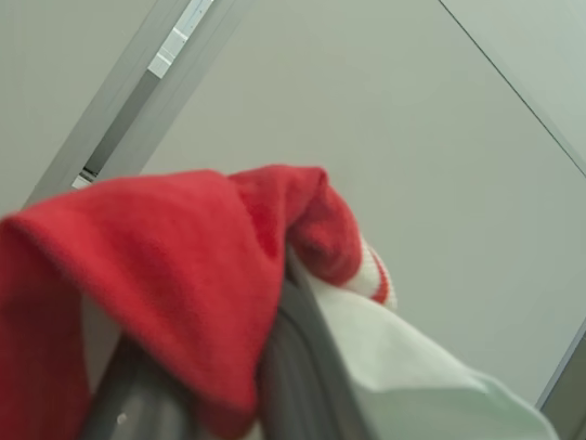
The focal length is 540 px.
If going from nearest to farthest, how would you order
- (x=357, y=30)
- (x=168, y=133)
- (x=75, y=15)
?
1. (x=75, y=15)
2. (x=168, y=133)
3. (x=357, y=30)

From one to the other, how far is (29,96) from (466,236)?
0.709 metres

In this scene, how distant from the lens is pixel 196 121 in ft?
2.016

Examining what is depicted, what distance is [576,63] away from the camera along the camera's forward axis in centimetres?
97.6

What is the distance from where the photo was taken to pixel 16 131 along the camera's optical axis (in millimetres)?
511

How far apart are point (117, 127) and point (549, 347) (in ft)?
3.175

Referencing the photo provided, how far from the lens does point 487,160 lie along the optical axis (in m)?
0.911

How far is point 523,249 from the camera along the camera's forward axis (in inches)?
40.20

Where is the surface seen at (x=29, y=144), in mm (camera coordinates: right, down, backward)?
(-277, -78, -523)

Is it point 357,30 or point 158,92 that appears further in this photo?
point 357,30

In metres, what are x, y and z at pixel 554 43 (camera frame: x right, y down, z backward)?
(0.435, -0.297, -0.931)

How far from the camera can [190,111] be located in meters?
0.606

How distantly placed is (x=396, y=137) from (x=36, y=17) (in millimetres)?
514

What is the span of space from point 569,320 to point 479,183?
0.433m

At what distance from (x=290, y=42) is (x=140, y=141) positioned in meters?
0.228

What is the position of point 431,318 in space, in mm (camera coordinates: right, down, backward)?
(222, 157, -934)

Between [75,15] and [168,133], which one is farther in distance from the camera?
[168,133]

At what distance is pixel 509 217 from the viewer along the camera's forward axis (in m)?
0.977

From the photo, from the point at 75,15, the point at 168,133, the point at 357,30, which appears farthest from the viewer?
the point at 357,30

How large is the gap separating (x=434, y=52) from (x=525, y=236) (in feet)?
1.332

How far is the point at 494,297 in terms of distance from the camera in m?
1.012

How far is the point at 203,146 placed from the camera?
626mm
